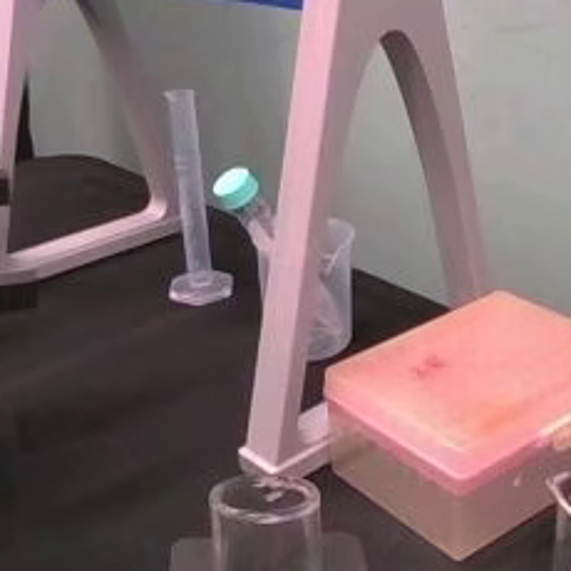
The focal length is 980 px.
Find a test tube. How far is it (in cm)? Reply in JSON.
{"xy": [202, 284], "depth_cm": 63.0}
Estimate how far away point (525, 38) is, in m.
0.81
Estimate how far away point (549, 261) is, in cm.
85.5
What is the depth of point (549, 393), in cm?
40.3
